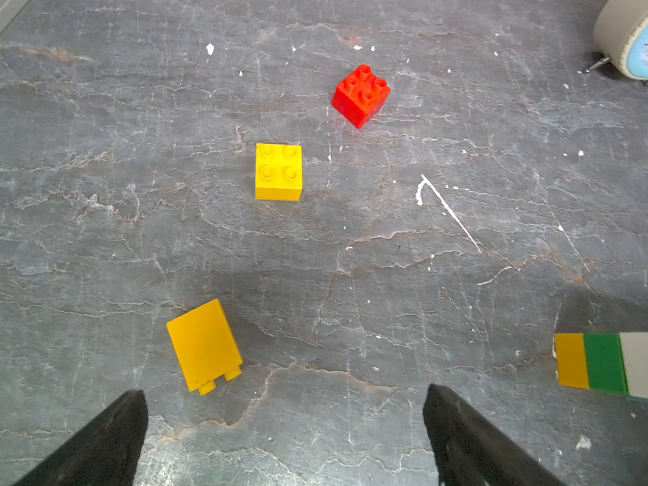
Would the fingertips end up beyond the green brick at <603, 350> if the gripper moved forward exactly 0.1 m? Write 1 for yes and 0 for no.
1
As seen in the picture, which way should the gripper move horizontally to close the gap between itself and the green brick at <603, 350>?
right
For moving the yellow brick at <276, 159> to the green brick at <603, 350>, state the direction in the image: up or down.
down
